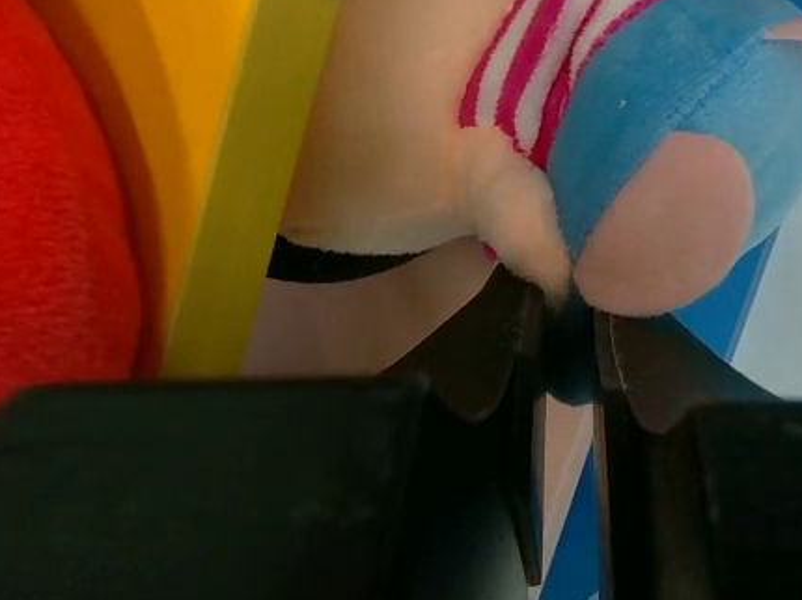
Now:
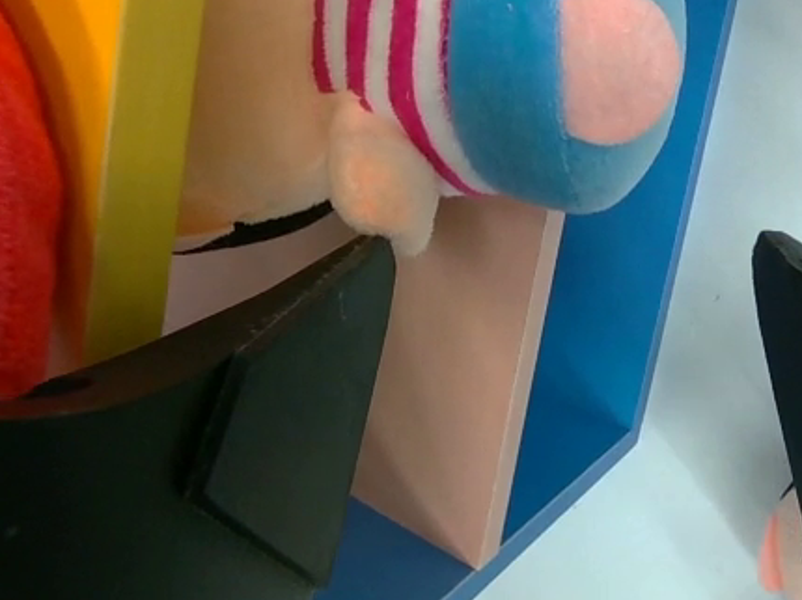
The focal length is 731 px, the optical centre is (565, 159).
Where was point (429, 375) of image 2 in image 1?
hidden
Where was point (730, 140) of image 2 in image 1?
[801, 244]
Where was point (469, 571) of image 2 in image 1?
out of view
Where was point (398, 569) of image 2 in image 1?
out of view
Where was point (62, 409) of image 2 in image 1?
on the gripper
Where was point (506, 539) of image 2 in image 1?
out of view
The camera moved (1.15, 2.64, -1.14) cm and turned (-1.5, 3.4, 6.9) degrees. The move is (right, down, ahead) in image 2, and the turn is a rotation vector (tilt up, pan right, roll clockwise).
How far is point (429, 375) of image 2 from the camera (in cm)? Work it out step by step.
Match in image 1: hidden, so can't triangulate
Estimated depth ≈ 24.1 cm
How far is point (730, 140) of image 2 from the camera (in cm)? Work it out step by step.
Match in image 1: (801, 244)
Lens distortion: small
Corrected for the turn = (801, 244) rotated by (1.5, -3.4, -6.9) degrees = (761, 198)
Parallax in y = 198 - 140 = 58 px
Pixels from centre = 198 - 159 = 39 px
Depth = (focal length × move down - pixels from centre × move ahead) / parallax = (731 × 2.64 - 39 × (-1.14)) / 58 = (1929.84 - (-44.46)) / 58 = 1974.3 / 58 = 34.0 cm
